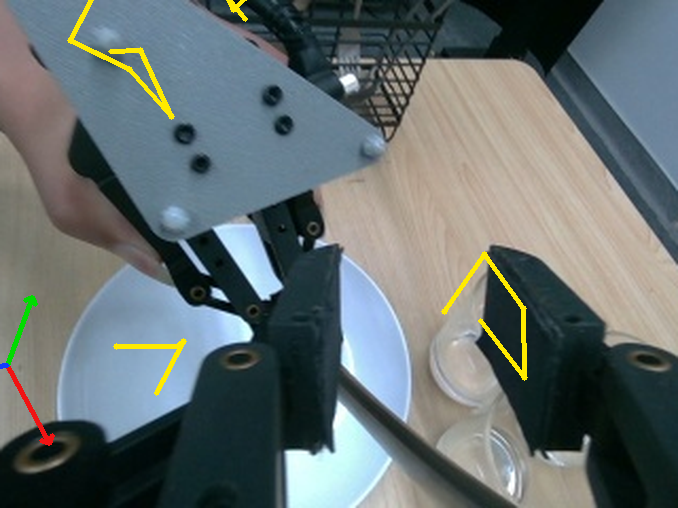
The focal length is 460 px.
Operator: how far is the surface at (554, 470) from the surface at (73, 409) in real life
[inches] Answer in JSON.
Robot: {"estimate_in": 11.8}
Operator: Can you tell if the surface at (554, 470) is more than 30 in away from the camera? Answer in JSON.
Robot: {"estimate": false}
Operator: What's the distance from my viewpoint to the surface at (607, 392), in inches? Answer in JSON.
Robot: {"estimate_in": 2.6}
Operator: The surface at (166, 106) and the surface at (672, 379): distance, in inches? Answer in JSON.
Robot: {"estimate_in": 4.4}
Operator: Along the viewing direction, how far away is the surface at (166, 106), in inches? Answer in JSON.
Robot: {"estimate_in": 4.3}
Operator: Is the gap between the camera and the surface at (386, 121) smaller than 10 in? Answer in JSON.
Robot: {"estimate": false}
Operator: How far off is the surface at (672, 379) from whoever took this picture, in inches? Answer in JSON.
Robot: {"estimate_in": 2.4}
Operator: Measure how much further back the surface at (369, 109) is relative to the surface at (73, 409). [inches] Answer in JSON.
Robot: {"estimate_in": 7.7}
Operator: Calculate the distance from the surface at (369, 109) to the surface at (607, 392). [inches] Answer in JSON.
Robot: {"estimate_in": 16.4}
